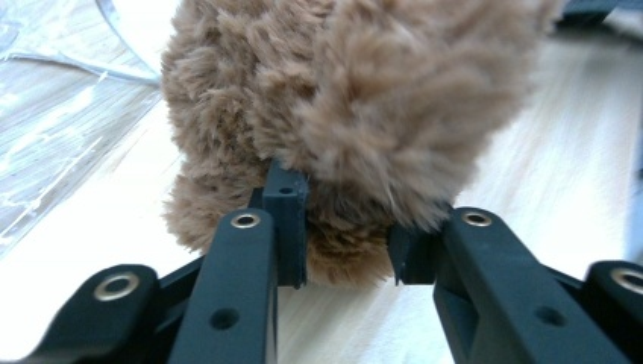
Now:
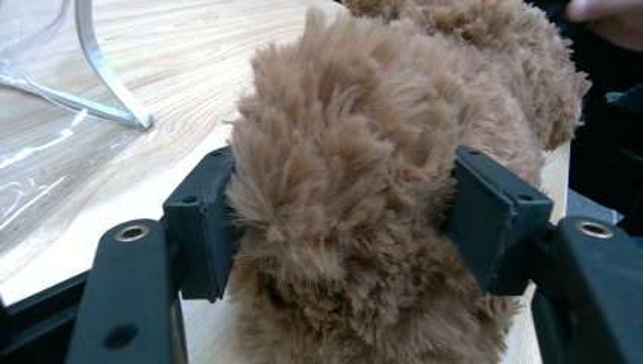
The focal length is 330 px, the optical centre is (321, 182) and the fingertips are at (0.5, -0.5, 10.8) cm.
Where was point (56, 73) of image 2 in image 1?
[87, 45]
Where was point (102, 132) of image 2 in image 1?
[133, 94]
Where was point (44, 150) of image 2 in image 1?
[84, 115]
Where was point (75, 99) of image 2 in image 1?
[107, 66]
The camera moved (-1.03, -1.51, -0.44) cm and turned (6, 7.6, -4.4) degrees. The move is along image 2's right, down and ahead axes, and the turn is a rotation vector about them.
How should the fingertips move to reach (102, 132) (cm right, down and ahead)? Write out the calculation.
Same point in image 1: (133, 94)
Lens distortion: small
Corrected for the turn = (133, 94) rotated by (-6, -7.6, 4.4) degrees = (83, 107)
Disparity in y = 107 - 132 = -25 px
Pixels from centre = 107 - 182 = -75 px
Depth = (focal length * move down - pixels from centre * move ahead) / disparity = (330 * (-1.51) - (-75) * (-0.44)) / (-25) = (-498.3 - 33) / (-25) = -531.3 / (-25) = 21.3 cm
Right of the camera = (x - centre x) * depth / focal length = (102 - 321) * 21.3 / 330 = -14.1 cm
Down from the camera = (y - centre y) * depth / focal length = (132 - 182) * 21.3 / 330 = -3.2 cm
From the fingertips = (right, down, depth) - fingertips = (-14.1, -3.2, 21.3) - (0.5, -0.5, 10.8) = (-14.6, -2.7, 10.5) cm
Between the fingers? no
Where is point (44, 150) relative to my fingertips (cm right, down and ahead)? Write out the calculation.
Same point in image 1: (84, 115)
Lens distortion: small
Corrected for the turn = (84, 115) rotated by (-6, -7.6, 4.4) degrees = (21, 124)
Disparity in y = 124 - 150 = -26 px
Pixels from centre = 124 - 182 = -58 px
Depth = (focal length * move down - pixels from centre * move ahead) / disparity = (330 * (-1.51) - (-58) * (-0.44)) / (-26) = (-498.3 - 25.52) / (-26) = -523.82 / (-26) = 20.1 cm
Right of the camera ~ -17.0 cm
Down from the camera ~ -1.9 cm
From the fingertips = (right, down, depth) - fingertips = (-17.0, -1.9, 20.1) - (0.5, -0.5, 10.8) = (-17.5, -1.4, 9.3) cm
Between the fingers? no
